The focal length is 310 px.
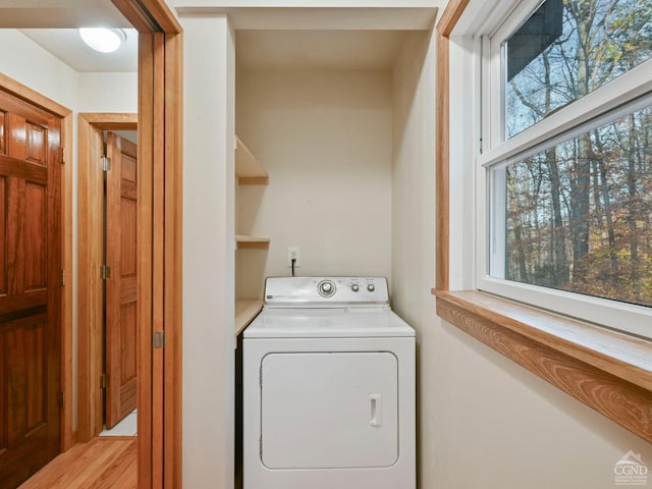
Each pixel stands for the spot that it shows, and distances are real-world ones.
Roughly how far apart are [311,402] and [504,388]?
2.68ft

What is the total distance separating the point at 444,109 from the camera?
3.85ft

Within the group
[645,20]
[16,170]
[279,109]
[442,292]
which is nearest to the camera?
[645,20]

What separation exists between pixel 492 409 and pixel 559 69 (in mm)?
942

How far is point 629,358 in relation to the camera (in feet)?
1.53

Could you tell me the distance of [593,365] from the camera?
50 cm

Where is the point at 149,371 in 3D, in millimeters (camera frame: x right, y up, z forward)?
(-708, -508, 1225)

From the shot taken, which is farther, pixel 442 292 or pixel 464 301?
pixel 442 292

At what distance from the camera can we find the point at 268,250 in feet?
6.89

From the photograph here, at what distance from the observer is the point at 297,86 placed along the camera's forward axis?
209 cm

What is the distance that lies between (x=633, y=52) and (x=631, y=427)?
0.68 m

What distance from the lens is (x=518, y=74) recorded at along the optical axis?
997 mm

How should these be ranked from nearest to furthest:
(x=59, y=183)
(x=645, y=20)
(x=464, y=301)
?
(x=645, y=20) → (x=464, y=301) → (x=59, y=183)

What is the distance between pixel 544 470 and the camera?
67cm

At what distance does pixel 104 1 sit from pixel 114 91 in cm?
80

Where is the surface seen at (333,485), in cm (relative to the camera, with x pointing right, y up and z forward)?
(3, -106, 134)

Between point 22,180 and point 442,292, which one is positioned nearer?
point 442,292

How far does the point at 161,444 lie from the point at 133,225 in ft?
3.97

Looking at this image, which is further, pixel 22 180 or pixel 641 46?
pixel 22 180

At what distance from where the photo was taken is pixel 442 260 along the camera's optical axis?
119 cm

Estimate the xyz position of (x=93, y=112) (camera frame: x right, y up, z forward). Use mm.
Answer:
(-1353, 767, 1777)

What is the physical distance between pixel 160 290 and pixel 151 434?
0.58 meters

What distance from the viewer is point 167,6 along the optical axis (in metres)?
1.15
